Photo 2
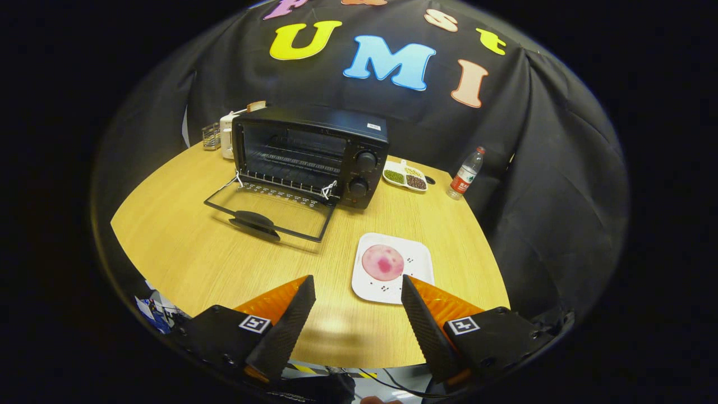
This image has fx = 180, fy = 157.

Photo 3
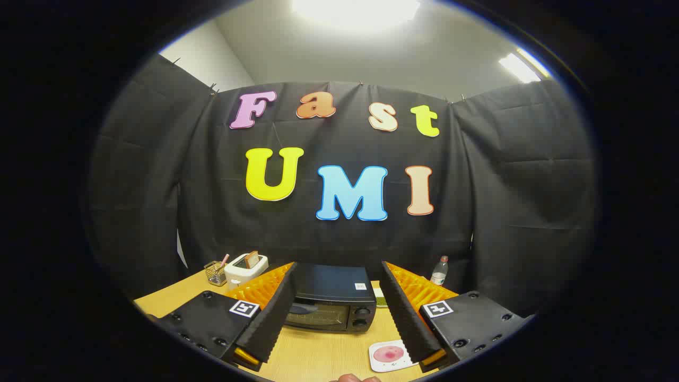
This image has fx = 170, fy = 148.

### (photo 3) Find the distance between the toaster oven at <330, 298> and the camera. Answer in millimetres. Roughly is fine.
Around 329 mm

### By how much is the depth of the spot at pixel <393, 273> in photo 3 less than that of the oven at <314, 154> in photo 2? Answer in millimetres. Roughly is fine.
392 mm

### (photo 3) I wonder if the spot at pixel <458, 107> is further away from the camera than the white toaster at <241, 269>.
Yes

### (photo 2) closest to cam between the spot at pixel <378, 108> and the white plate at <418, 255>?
The white plate at <418, 255>

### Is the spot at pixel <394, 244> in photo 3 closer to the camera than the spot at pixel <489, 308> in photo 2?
No

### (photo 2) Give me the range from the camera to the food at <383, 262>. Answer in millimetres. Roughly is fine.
Around 310 mm

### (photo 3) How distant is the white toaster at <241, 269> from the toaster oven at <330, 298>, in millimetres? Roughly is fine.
Around 349 mm

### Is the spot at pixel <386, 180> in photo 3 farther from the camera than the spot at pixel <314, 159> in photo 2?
Yes

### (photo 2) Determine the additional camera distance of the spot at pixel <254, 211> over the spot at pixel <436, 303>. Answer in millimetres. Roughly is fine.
Around 251 mm

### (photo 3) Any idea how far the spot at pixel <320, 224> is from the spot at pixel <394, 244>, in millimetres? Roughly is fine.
Around 388 mm

